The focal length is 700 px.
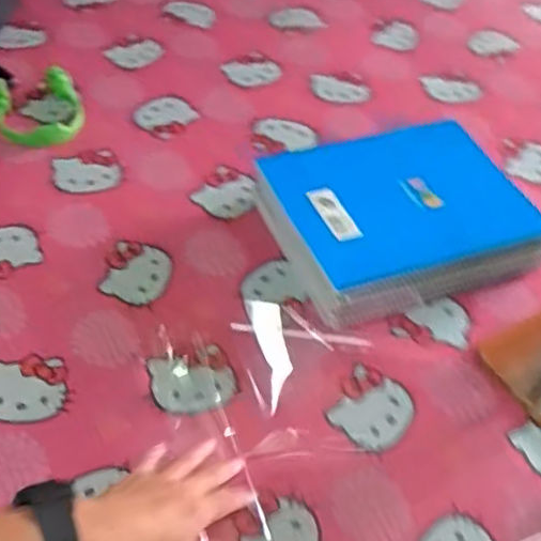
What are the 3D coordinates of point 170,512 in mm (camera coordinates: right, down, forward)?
(-69, 167, 465)

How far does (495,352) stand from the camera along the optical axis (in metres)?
0.686

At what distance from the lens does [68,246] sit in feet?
2.452

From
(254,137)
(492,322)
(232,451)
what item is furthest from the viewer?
(254,137)

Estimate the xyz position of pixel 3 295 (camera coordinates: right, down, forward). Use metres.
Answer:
(-0.266, 0.026, 0.691)

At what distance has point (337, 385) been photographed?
64.6 centimetres

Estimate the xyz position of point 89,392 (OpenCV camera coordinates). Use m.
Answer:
(-0.163, 0.110, 0.618)

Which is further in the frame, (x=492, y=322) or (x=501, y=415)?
(x=492, y=322)

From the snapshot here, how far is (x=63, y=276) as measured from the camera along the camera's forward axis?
71.4 centimetres

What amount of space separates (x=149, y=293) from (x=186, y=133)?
282 mm

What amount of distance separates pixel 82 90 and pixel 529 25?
697 mm

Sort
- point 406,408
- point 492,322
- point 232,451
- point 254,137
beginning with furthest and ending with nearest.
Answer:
point 254,137 → point 492,322 → point 406,408 → point 232,451

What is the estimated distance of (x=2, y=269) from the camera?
711mm

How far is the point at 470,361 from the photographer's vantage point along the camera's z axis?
684mm

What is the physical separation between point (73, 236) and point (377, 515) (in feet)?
1.409

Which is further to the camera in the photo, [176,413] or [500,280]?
[500,280]

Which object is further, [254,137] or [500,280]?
[254,137]

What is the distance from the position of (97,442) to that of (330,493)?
0.665 feet

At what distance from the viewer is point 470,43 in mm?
1102

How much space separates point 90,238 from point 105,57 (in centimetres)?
36.4

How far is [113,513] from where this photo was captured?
444 millimetres

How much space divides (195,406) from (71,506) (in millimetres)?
204

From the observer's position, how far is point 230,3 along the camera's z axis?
1.135 meters
